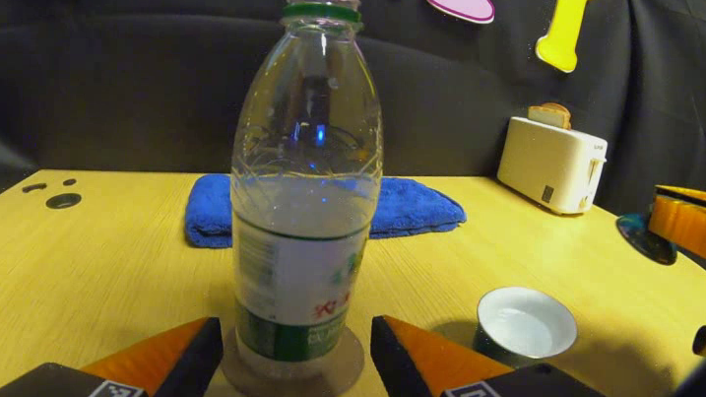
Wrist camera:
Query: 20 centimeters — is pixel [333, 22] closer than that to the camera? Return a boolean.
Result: true
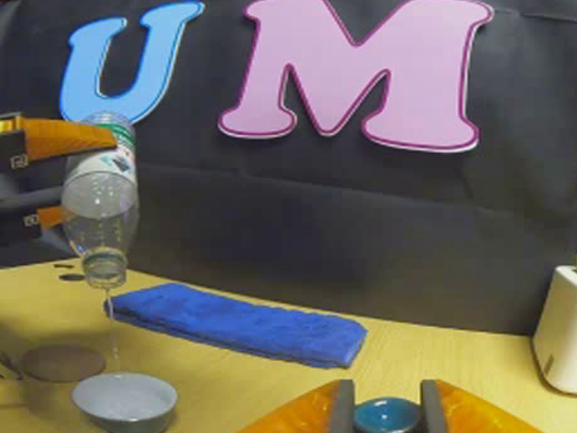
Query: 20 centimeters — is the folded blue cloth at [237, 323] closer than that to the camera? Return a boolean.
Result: false
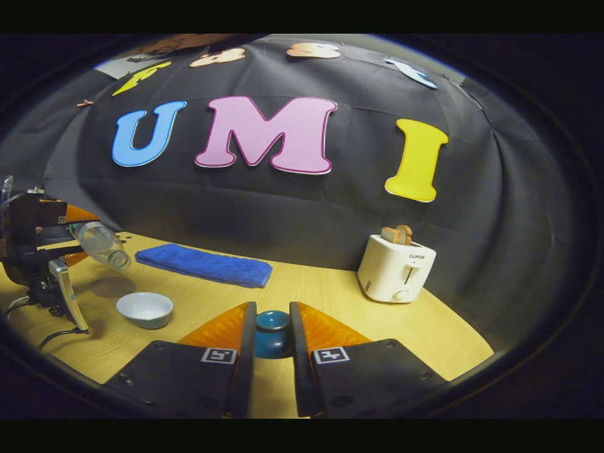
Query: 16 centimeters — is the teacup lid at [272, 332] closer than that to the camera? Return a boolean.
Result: true
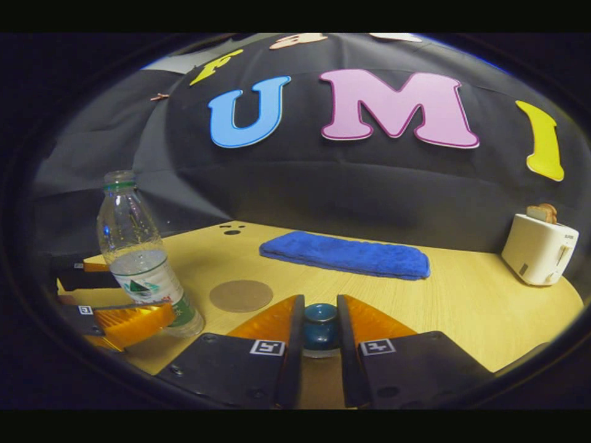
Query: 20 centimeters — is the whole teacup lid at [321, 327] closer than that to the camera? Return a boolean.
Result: true
